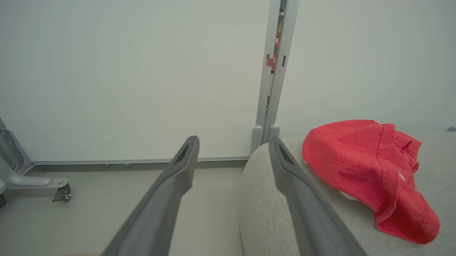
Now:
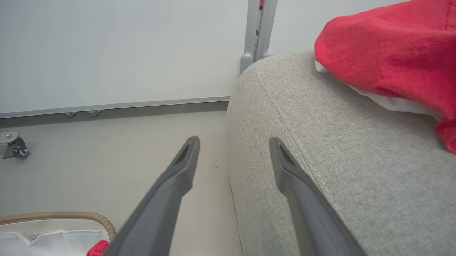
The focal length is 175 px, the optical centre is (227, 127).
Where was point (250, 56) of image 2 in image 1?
[260, 127]
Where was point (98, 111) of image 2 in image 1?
[131, 164]
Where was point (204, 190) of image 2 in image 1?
[218, 244]
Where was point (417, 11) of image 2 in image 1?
[361, 137]
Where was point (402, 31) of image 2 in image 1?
[345, 157]
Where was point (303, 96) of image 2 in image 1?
hidden
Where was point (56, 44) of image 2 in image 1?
[115, 115]
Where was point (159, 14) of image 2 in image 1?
[194, 99]
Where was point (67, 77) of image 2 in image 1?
[117, 138]
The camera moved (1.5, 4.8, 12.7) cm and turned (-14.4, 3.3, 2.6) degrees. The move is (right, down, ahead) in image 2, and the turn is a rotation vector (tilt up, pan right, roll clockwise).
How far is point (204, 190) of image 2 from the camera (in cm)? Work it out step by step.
Same point in image 1: (218, 244)
Lens distortion: small
Corrected for the turn = (218, 244) rotated by (14.4, -3.3, -2.6) degrees = (213, 189)
Parallax in x = 213 - 204 = 9 px, too small to triangulate
Depth by eye ≈ 46.8 cm
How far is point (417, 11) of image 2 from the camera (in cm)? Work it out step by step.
Same point in image 1: (361, 137)
Lens distortion: too large to triangulate
Depth by eye ≈ 15.2 cm
